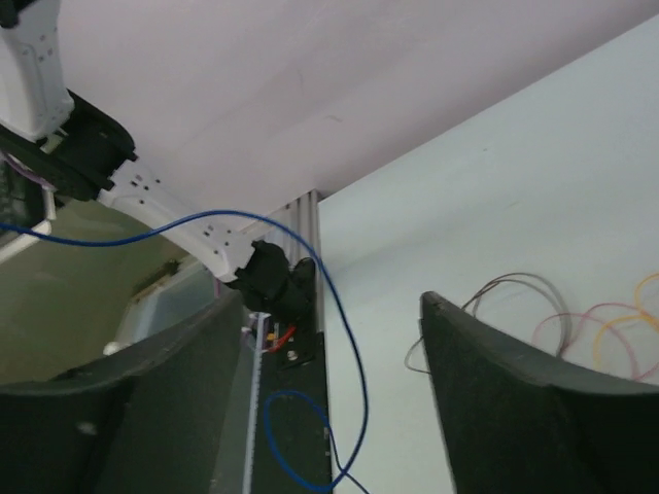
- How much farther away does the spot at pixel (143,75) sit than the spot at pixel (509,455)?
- From the camera, the spot at pixel (143,75) is more distant than the spot at pixel (509,455) by 62.0 cm.
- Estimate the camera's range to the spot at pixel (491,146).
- In this image, the depth of the spot at pixel (491,146) is roughly 65.2 cm.
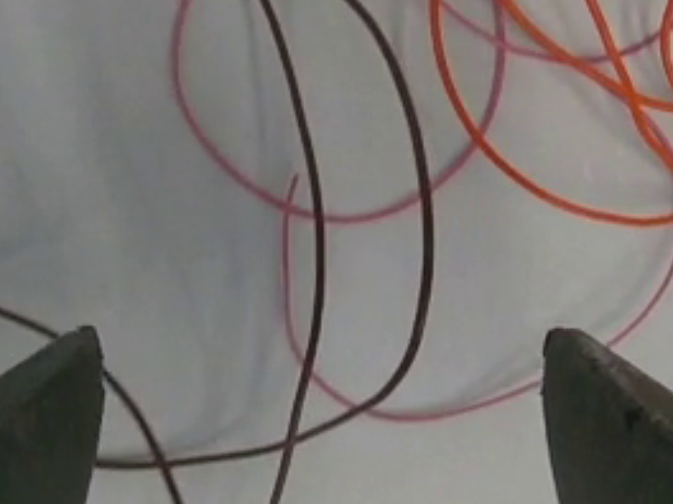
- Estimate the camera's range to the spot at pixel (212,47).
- In this image, the depth of the spot at pixel (212,47) is roughly 20.9 cm.
